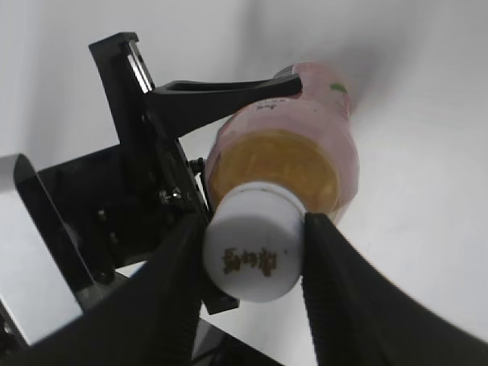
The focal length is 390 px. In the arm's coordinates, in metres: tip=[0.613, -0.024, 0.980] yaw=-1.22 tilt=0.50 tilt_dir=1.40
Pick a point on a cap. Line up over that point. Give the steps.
Cap: pixel (254, 251)
Going straight down, the gripper lands at: (255, 240)
Offset right in the picture ≈ 0.005 m
Offset up in the picture ≈ 0.003 m
Picture right, in the arm's axes = (cos(yaw), sin(yaw)) = (cos(-1.22), sin(-1.22)) = (0.344, -0.939)
Picture up, in the arm's axes = (-sin(yaw), cos(yaw)) = (0.939, 0.344)
Move = offset right × picture right + offset up × picture up = 0.005 × (0.344, -0.939) + 0.003 × (0.939, 0.344) = (0.005, -0.004) m
Goal = tip + move = (0.613, -0.024) + (0.005, -0.004) = (0.618, -0.028) m
Distance to move = √(0.005² + (-0.004)²) = 0.006 m
Lined up before the move (within 0.02 m)? 0.006 < 0.02, so yes
